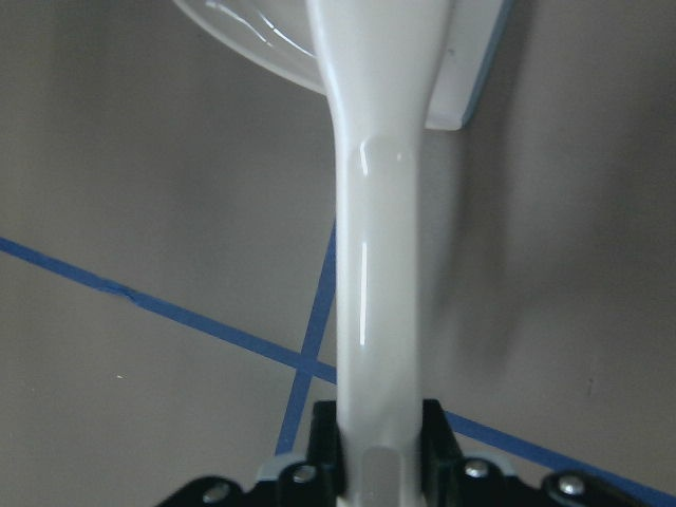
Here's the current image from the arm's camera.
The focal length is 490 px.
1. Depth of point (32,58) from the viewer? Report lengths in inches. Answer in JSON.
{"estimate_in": 11.1}
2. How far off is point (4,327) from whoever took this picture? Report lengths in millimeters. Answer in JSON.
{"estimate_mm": 335}
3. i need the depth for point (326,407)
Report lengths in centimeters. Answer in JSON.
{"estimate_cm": 15.2}
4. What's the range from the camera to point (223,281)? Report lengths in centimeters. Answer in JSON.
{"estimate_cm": 27.9}
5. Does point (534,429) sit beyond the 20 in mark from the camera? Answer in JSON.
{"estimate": false}
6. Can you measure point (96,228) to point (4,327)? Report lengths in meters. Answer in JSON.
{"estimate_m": 0.115}
